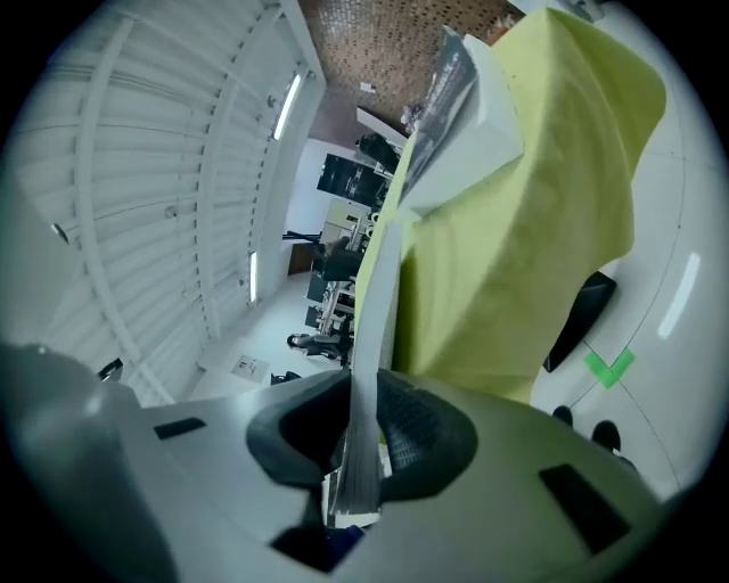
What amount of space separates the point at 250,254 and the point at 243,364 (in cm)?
219.4

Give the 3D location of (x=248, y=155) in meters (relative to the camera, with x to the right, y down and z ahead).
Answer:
(-2.003, -2.369, 2.230)

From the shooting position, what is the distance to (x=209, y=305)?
2460 millimetres

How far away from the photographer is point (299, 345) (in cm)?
250.9

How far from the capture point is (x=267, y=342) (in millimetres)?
3538

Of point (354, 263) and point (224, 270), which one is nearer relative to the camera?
point (354, 263)

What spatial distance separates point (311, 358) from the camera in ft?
12.016

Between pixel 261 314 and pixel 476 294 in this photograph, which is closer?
pixel 476 294

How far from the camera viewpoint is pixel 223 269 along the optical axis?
113.01 inches

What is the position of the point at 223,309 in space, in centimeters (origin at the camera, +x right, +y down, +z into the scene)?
(-303.2, 40.2, 315.3)

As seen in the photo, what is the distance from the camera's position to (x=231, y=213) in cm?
254.1

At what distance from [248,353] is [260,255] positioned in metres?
2.448

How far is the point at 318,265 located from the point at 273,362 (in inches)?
95.80

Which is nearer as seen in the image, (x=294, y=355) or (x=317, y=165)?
(x=294, y=355)

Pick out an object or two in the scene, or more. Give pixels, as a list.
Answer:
- tablecloth (513,229)

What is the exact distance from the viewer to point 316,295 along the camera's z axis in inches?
146.08

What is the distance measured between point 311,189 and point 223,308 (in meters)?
6.029

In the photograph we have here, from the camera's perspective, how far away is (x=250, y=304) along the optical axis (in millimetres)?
4218
